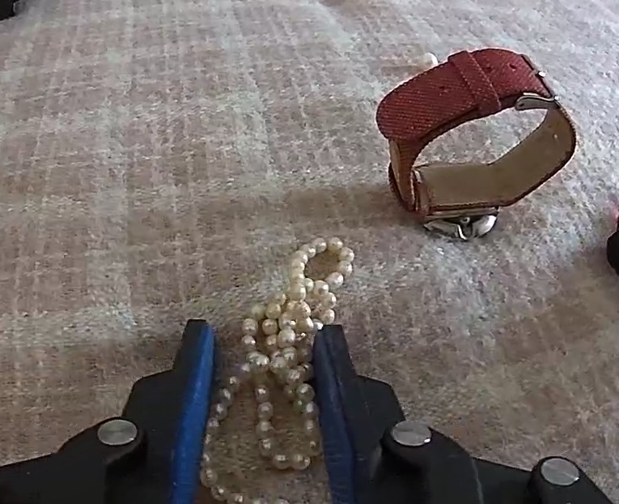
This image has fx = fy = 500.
What's the range from the camera to the red-strapped watch near [476, 138]? Use a full sentence. From where the picture was taken, the red-strapped watch near [476, 138] is about 17.8 cm away.
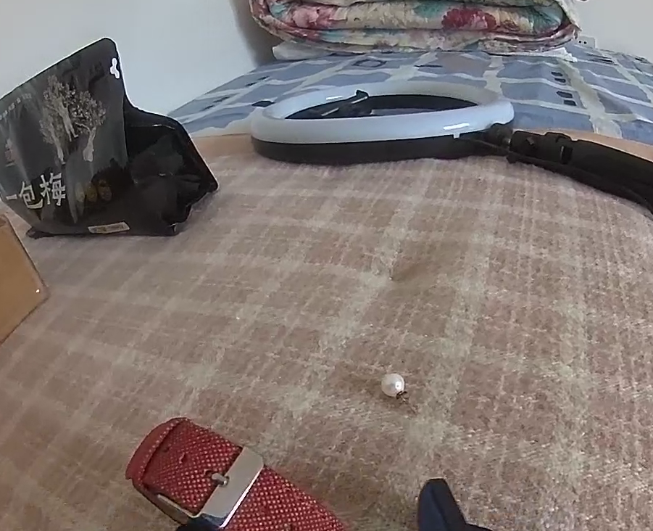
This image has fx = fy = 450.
What's the range from the camera to the black snack pouch near [64, 148]? Use a full sentence. From where the picture was taken, the black snack pouch near [64, 148] is about 30.5 cm away.
